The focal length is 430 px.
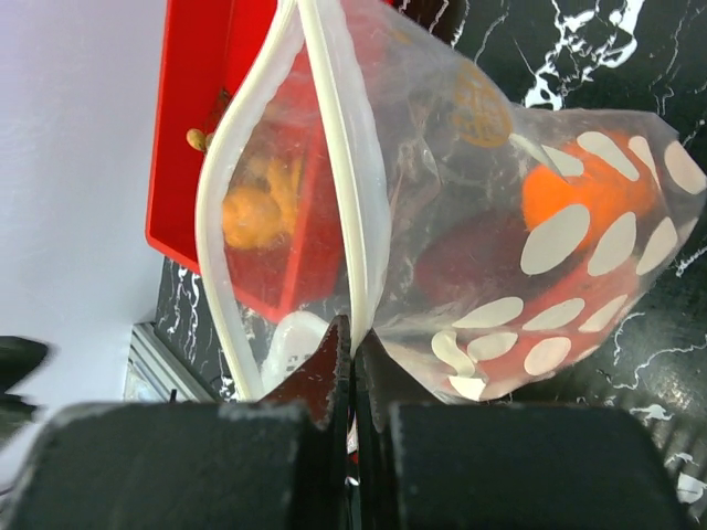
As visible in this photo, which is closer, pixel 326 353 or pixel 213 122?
pixel 326 353

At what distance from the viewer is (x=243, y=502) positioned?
0.029m

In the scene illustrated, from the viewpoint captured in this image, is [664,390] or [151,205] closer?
[664,390]

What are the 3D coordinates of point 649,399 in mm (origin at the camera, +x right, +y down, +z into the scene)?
(191, 85, 280)

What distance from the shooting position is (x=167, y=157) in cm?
53.6

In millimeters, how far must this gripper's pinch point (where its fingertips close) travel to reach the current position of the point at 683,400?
246

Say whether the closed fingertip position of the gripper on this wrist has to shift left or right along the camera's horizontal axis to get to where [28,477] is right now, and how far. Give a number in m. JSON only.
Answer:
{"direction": "left", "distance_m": 0.022}

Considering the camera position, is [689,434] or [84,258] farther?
[84,258]

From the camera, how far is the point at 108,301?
28.93 inches

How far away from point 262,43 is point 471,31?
0.904 feet

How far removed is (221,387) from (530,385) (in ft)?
1.434

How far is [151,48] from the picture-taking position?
0.607 meters

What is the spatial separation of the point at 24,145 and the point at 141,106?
15.8 cm

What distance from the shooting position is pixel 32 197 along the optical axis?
59.0 cm

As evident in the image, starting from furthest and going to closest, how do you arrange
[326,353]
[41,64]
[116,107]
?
[116,107], [41,64], [326,353]

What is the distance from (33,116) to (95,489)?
27.22 inches

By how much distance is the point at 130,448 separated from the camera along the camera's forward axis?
0.104ft

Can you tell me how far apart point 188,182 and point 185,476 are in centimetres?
58.6

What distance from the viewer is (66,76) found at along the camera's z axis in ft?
1.829

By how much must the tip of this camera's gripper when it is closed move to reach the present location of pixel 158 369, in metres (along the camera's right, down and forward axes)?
(-0.337, 0.150, 0.581)

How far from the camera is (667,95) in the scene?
0.868 ft

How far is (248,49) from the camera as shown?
1.729 ft

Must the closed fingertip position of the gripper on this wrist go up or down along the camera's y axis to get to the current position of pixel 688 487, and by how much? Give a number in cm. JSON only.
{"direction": "down", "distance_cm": 11.7}

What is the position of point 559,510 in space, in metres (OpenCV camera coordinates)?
(0.014, 0.016, 0.029)

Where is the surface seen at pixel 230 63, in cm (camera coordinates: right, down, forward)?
(-16.2, -26.3, 54.7)

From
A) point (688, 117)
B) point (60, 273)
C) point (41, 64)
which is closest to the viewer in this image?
point (688, 117)

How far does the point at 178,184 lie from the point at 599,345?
502 mm
